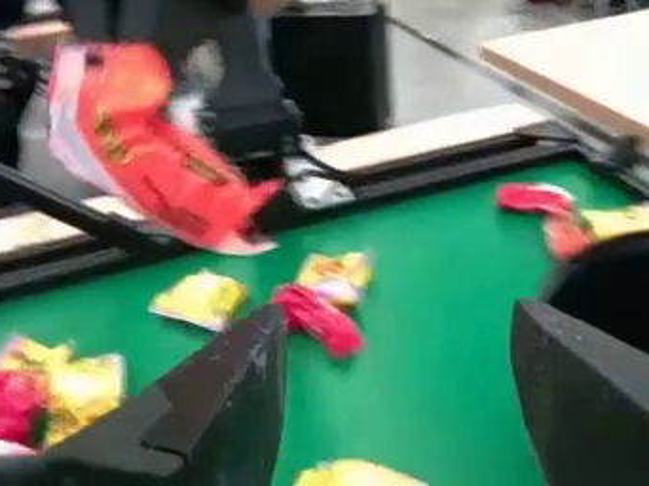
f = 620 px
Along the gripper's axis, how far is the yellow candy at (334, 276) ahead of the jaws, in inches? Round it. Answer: Around 16 in to go.
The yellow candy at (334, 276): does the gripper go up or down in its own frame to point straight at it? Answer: Move down.
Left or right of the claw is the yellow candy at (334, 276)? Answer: Confirmed: left.
